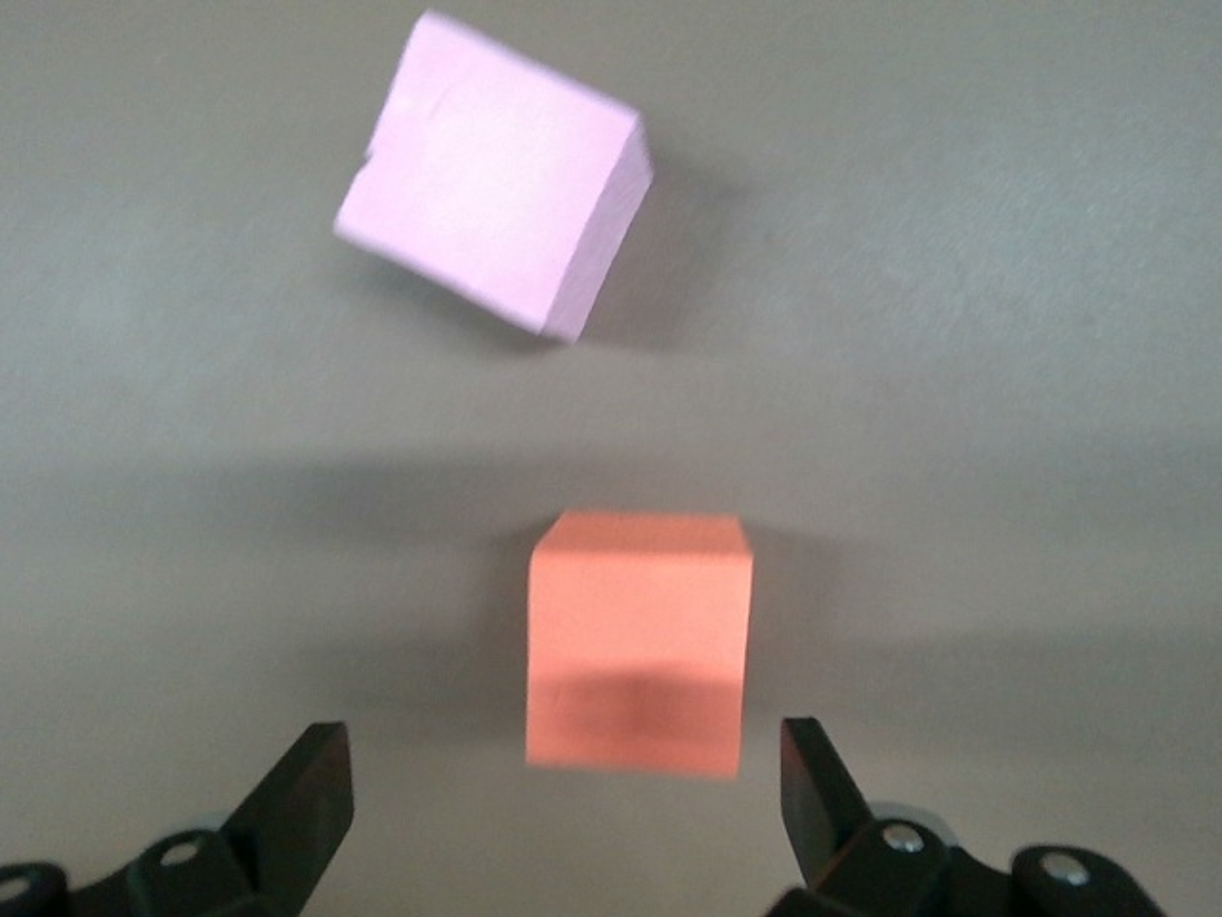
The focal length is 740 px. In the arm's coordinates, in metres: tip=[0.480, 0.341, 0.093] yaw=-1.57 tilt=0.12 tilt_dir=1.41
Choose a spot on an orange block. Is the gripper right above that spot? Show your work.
Orange block: at (640, 640)
Where the gripper would land: (591, 666)
Offset right in the image ≈ 0.013 m
Offset up in the image ≈ 0.008 m
Image right, in the arm's axes = (cos(yaw), sin(yaw)) = (cos(-1.57), sin(-1.57)) = (0.001, -1.000)
Image up, in the arm's axes = (-sin(yaw), cos(yaw)) = (1.000, 0.001)
Move = offset right · image right + offset up · image up = 0.013 · (0.001, -1.000) + 0.008 · (1.000, 0.001) = (0.008, -0.013) m
Goal = tip + move = (0.480, 0.341) + (0.008, -0.013) = (0.488, 0.328) m
Distance to move = √(0.008² + (-0.013)²) = 0.015 m
Lined up (within 0.02 m)? 0.015 < 0.02, so yes
